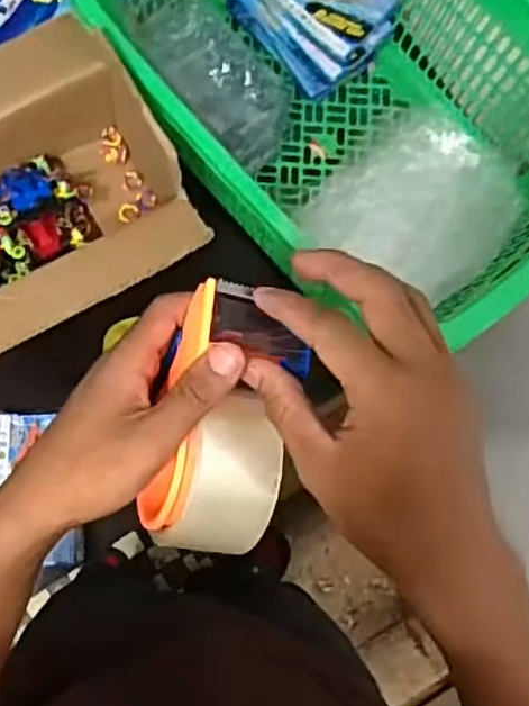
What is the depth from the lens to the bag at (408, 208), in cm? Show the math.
Opposite edges: (437, 109), (312, 249)
Physical size across the line of sight: about 21.9 cm
Apparent size = sqrt((437 - 312)^2 + (249 - 109)^2) = 188 px
Focal length: about 730 px
Distance from the camera = focal length * physical size / apparent size = 730 * 21.9 / 188 = 85.0 cm
